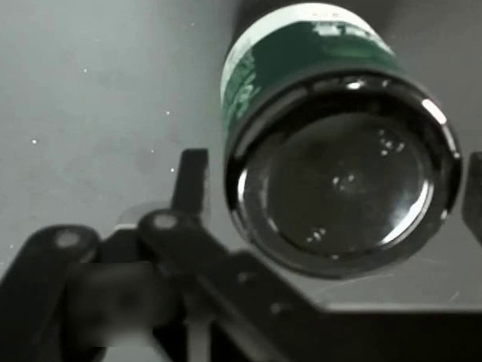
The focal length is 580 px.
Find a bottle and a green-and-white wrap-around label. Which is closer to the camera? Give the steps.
Bottle: at (343, 153), depth ≈ 14.8 cm
Green-and-white wrap-around label: at (311, 34), depth ≈ 17.3 cm
Comparison: 14.8 < 17.3
Answer: bottle
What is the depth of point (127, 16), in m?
0.249
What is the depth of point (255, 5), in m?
0.250
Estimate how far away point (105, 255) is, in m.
0.116
